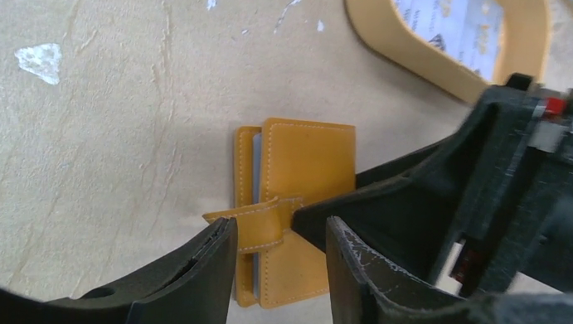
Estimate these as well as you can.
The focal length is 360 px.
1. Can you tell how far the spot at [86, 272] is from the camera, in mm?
169 mm
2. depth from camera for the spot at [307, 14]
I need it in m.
0.221 m
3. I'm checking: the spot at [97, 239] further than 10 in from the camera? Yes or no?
no
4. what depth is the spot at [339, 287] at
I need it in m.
0.102 m
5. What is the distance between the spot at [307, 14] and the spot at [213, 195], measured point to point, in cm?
12.4 cm
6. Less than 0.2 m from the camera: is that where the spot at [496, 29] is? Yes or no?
no
